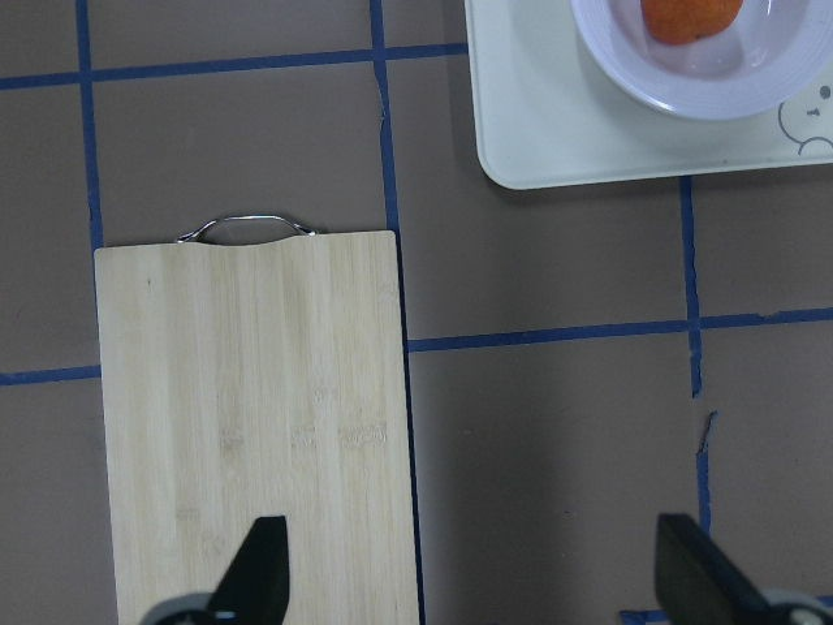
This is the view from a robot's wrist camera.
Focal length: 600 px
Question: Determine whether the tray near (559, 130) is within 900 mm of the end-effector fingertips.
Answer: yes

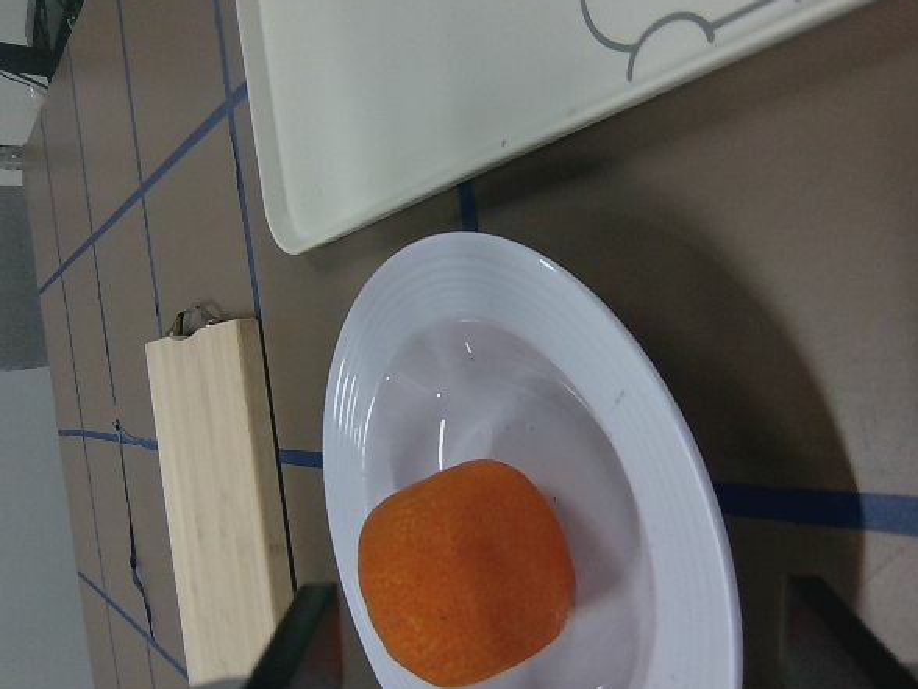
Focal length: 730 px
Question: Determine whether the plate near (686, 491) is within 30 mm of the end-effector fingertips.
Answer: no

